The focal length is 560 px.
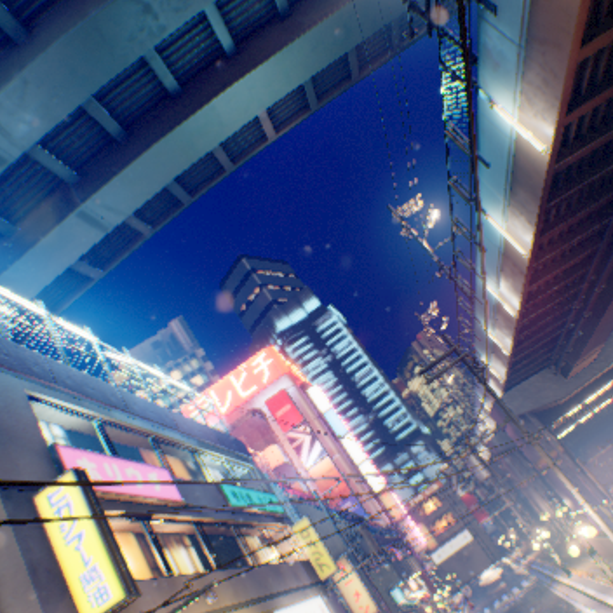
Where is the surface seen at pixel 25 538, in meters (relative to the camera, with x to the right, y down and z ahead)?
(-4.54, 3.82, 9.02)

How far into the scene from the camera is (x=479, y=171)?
16487 millimetres

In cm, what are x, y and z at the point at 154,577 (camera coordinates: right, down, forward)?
(-323, 584, 1167)

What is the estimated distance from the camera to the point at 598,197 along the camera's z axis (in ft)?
54.4

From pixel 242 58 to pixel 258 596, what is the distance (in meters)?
20.7

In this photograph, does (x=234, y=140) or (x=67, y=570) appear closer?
(x=67, y=570)

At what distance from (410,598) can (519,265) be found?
1050 inches

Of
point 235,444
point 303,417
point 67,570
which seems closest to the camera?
point 67,570

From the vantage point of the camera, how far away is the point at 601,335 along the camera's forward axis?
27.1 meters

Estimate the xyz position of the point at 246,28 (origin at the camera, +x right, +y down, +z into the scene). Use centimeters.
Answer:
(-240, -1140, 2436)

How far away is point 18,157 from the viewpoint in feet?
70.1

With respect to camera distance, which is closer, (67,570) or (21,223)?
(67,570)

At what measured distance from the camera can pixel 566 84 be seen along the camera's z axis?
10.9m

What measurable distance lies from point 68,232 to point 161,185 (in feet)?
14.6

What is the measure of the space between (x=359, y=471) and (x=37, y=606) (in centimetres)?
5062

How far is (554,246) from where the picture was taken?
18.2m

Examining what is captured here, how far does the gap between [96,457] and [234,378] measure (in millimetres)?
51052

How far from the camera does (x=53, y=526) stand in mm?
9592

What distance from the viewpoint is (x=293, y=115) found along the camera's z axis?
29.6 m

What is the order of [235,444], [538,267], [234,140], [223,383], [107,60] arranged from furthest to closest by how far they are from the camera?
[223,383]
[234,140]
[235,444]
[107,60]
[538,267]

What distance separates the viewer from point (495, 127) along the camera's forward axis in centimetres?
1413

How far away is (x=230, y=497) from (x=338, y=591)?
14658mm

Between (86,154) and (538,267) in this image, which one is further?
(86,154)
